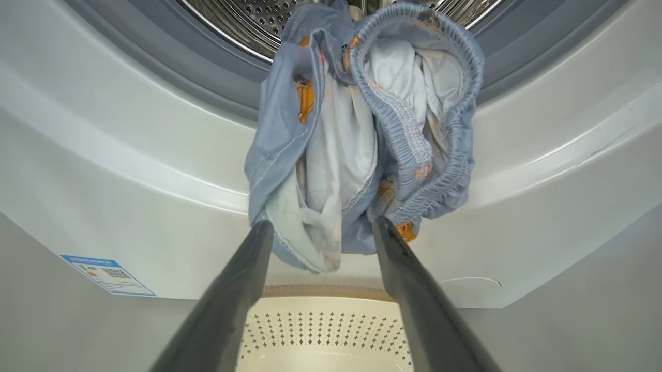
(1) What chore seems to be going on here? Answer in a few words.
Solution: Moving laundry at a washing machine
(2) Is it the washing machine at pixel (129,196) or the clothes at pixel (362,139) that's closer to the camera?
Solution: the clothes
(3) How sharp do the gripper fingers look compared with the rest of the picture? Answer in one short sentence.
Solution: The dark gripper fingers look blurry, while the fabric behind them is clearer.
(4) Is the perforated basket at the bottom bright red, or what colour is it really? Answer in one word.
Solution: Cream
